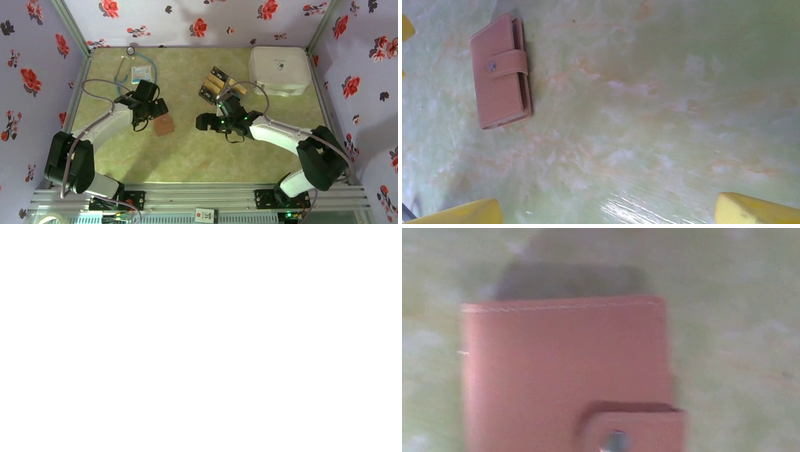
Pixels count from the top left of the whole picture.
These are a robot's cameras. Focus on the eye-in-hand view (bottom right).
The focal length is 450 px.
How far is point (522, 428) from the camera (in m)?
0.156
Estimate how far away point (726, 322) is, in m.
0.191
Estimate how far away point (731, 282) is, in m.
0.191
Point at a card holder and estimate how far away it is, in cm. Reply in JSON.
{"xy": [571, 436], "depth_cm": 15.8}
